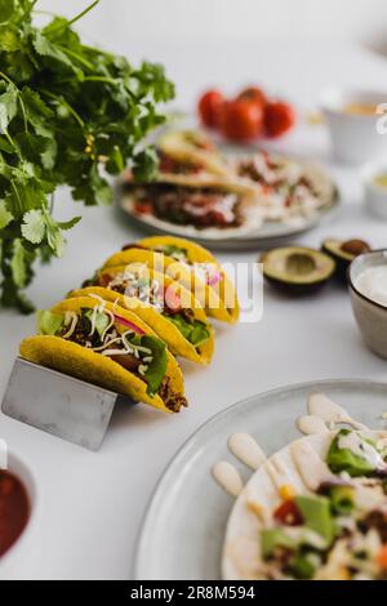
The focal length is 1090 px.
larger object among the plate of tacos @ (226, 192) and the round ceramic plate @ (238, 240)?
Probably the plate of tacos.
Find the distance between the plate of tacos @ (226, 192) and the camera.
Estimated at 1.38 m.
How much jaw opening does the red tomato @ (241, 120) require?
Just about 0.06 m.
Work out how far the round ceramic plate @ (238, 240) is from the camera's viewpoint.
It's about 1.25 m away.
